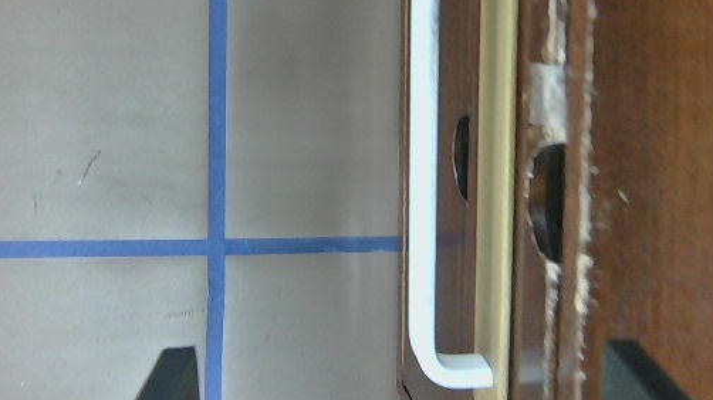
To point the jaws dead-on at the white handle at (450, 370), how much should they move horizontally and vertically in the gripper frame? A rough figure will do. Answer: You'd move 3 centimetres to the right and 5 centimetres down.
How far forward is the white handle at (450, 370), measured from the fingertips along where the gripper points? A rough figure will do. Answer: 9 centimetres along the approach axis.
